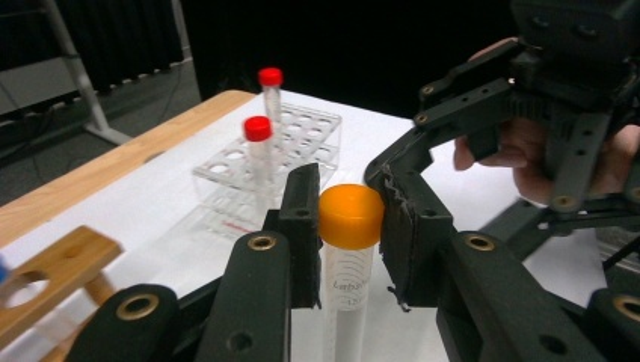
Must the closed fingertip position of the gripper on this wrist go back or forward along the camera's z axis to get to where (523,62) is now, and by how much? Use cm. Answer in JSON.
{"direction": "forward", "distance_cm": 5.0}

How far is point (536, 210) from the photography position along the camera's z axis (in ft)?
0.407

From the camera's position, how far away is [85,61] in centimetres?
185.6

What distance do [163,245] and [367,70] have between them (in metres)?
0.899

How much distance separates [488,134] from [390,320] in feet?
0.517

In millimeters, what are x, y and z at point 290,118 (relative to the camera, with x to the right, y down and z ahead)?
(-33, -70, 365)

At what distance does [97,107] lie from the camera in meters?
1.537

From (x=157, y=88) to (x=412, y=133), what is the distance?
231.4 centimetres

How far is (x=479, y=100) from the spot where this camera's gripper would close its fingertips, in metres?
0.101

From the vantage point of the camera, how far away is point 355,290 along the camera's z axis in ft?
0.346

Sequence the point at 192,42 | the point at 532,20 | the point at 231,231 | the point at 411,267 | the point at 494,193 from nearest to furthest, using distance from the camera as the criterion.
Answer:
the point at 411,267
the point at 532,20
the point at 231,231
the point at 494,193
the point at 192,42

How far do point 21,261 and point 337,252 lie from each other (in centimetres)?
33.8

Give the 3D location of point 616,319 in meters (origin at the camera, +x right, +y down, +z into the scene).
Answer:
(0.048, 0.022, 0.052)

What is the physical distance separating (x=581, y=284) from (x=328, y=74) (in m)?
1.019

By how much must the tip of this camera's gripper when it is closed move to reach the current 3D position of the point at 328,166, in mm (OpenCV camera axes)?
(1, -26, 297)

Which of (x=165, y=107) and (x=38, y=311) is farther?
(x=165, y=107)

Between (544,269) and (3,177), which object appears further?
(3,177)

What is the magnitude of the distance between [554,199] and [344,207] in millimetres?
89

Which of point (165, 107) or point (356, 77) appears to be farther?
point (165, 107)

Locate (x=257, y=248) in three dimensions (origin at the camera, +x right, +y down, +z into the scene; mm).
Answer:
(-13, 14, 70)

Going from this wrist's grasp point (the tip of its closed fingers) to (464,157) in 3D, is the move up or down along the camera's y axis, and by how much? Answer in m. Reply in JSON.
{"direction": "up", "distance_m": 0.022}

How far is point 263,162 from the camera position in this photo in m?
0.253

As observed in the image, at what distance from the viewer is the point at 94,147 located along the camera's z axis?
154.4 centimetres

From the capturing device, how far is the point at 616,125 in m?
0.141

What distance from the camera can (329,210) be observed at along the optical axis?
0.093 meters

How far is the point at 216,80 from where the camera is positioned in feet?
4.846

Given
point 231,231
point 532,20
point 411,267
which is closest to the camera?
point 411,267
